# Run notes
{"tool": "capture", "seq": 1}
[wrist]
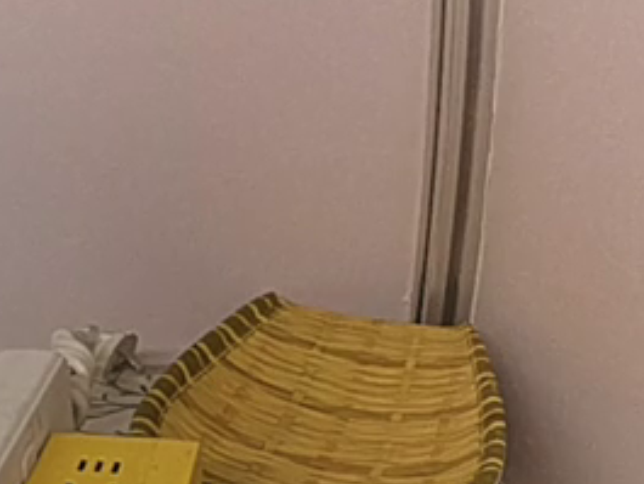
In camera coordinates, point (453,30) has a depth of 0.47 m.
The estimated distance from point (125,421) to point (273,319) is 0.11 m.
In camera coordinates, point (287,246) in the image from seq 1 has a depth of 0.50 m.
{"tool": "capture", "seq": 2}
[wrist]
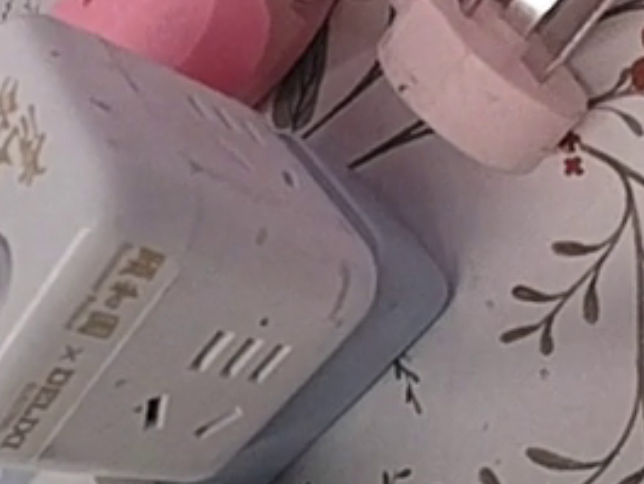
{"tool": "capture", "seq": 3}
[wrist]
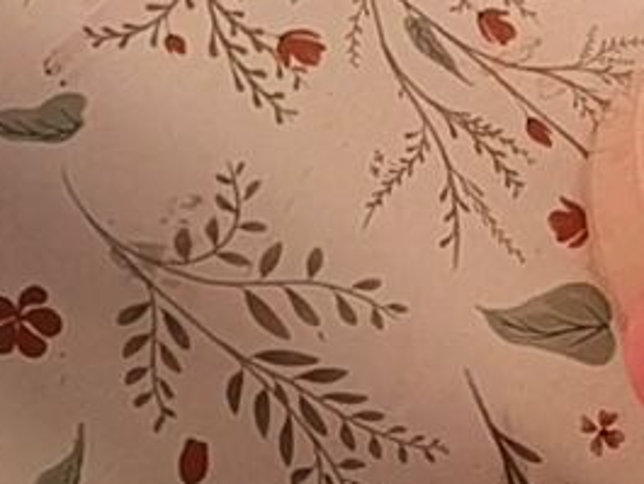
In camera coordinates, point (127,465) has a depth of 0.16 m.
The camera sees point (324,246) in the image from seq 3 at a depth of 0.19 m.
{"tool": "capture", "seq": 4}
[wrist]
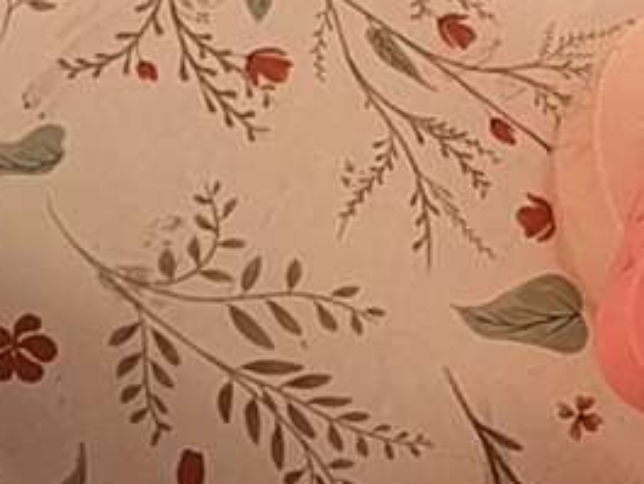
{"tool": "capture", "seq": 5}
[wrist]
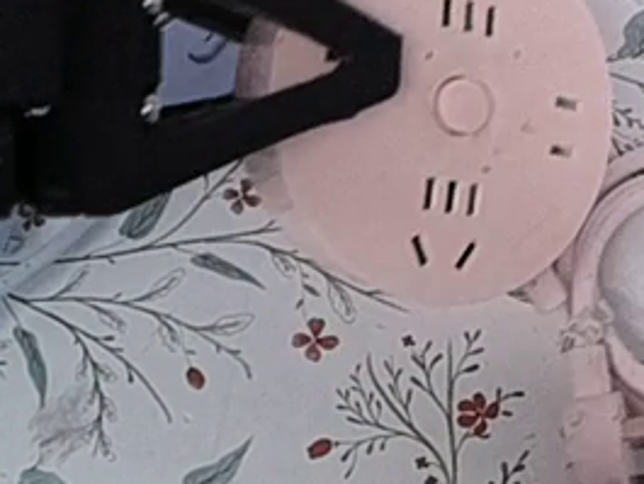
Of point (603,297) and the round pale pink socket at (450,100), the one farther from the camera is point (603,297).
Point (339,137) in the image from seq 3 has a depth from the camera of 0.19 m.
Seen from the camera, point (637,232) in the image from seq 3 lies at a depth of 0.17 m.
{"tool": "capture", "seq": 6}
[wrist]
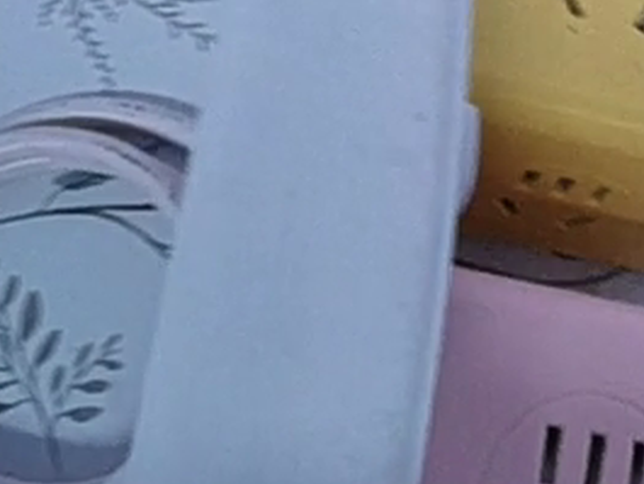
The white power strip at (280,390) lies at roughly 0.08 m from the camera.
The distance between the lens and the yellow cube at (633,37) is 0.12 m.
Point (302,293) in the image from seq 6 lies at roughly 0.09 m from the camera.
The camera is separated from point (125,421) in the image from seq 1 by 0.41 m.
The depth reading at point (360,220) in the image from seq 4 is 0.20 m.
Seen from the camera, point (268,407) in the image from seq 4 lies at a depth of 0.18 m.
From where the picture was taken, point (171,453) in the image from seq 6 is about 0.08 m away.
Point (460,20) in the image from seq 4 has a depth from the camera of 0.22 m.
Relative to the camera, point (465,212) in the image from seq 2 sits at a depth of 0.16 m.
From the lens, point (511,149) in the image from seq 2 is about 0.14 m away.
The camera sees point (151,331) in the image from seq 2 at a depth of 0.11 m.
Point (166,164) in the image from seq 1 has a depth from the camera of 0.47 m.
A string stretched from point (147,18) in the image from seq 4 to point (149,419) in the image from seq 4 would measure 0.10 m.
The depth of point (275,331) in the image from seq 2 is 0.12 m.
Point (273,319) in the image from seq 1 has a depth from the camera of 0.48 m.
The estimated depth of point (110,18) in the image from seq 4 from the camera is 0.21 m.
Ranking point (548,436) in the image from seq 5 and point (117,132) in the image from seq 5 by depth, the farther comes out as point (548,436) in the image from seq 5.
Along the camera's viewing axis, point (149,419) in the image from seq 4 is 0.18 m out.
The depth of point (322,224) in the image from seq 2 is 0.13 m.
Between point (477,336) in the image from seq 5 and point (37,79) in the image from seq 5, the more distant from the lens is point (477,336) in the image from seq 5.
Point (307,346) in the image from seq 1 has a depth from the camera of 0.46 m.
